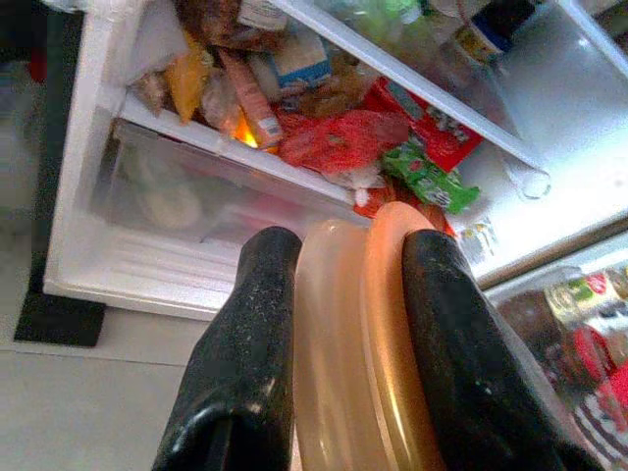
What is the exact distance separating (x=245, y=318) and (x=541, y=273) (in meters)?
0.648

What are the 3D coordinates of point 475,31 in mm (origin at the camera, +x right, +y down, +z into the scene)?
(262, -336, 648)

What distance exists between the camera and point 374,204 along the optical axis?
653 mm

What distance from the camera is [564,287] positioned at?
485mm

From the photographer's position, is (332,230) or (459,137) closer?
(332,230)

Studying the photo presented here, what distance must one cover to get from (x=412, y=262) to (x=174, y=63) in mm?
503

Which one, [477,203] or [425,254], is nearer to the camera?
[425,254]

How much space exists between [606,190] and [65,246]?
784 millimetres

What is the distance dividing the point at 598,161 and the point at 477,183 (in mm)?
193

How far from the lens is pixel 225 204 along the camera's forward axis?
0.716 meters

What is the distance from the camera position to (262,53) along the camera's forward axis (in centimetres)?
56.2

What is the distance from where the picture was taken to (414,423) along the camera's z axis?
0.062 metres

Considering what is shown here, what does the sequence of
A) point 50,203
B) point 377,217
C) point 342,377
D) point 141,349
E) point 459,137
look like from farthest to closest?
point 141,349 > point 459,137 > point 50,203 > point 377,217 > point 342,377

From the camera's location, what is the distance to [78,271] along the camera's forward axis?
2.149 ft

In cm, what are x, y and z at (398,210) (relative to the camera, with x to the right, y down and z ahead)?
(2.2, -0.7, 10.5)

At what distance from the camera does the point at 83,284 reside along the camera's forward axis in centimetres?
65.8

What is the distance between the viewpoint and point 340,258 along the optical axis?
92mm

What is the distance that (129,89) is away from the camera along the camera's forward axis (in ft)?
1.601

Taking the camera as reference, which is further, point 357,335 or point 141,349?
point 141,349

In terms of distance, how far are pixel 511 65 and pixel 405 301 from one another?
764 millimetres

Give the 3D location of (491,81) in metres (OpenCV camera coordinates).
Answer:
(0.314, -0.276, 0.706)

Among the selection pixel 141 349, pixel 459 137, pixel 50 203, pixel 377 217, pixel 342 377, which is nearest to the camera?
pixel 342 377

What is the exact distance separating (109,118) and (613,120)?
2.182 ft
